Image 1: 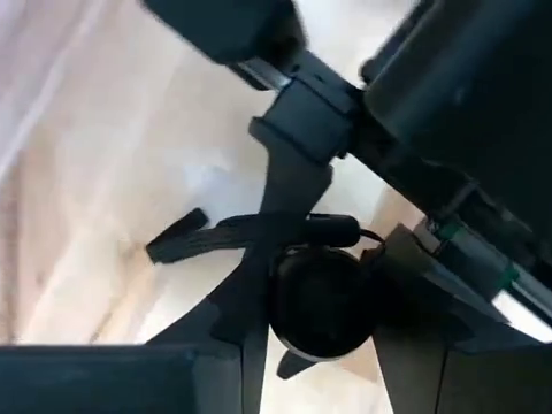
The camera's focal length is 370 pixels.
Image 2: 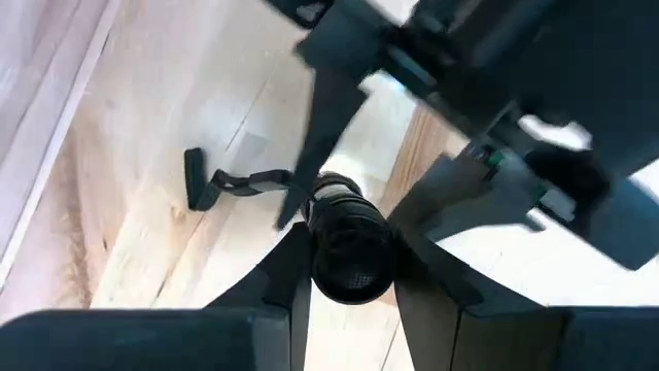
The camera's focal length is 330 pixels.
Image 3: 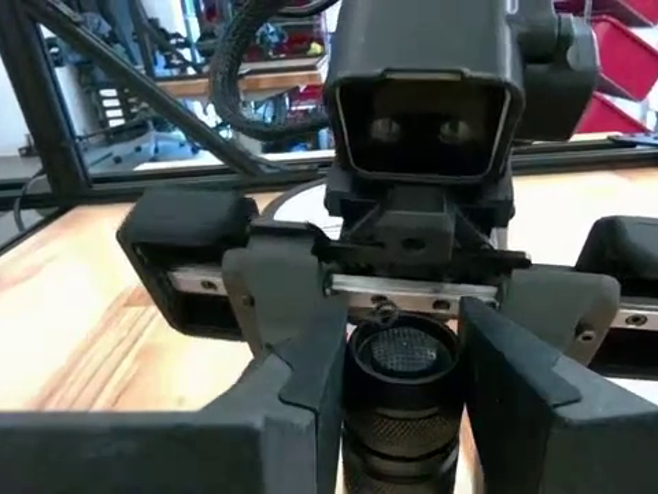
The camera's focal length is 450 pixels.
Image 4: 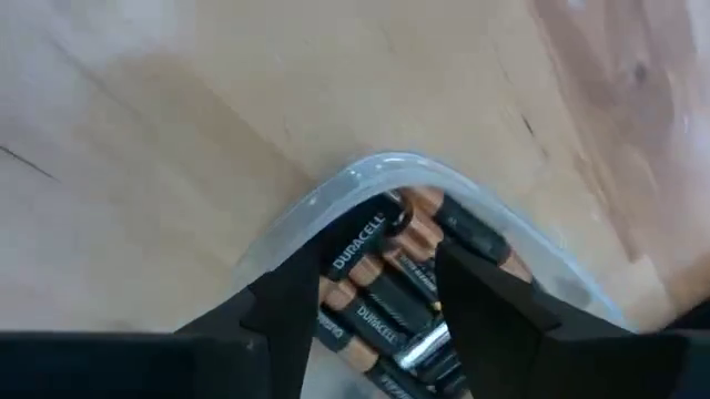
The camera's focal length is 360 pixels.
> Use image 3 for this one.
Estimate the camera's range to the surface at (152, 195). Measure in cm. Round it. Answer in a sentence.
It's roughly 16 cm from the lens.
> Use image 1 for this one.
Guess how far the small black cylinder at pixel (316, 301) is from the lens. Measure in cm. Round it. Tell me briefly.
Depth: 9 cm.
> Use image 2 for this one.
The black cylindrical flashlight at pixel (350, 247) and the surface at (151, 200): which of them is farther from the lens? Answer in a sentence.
The surface at (151, 200) is deeper.
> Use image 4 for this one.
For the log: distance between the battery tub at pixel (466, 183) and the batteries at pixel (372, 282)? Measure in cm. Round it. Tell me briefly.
~5 cm
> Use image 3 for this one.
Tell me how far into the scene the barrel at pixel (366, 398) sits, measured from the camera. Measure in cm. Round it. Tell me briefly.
9 cm or so.
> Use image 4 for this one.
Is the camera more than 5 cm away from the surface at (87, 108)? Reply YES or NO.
YES
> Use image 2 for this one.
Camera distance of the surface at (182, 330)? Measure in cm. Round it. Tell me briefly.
About 4 cm from the camera.
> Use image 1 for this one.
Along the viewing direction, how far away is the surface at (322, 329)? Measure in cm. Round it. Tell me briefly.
Looks like 8 cm.
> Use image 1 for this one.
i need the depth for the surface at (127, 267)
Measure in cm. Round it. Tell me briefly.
Roughly 20 cm.
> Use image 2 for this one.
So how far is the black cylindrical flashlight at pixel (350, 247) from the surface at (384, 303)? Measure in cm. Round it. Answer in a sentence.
They're about 14 cm apart.
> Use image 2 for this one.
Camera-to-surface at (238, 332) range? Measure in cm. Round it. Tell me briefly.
Around 4 cm.
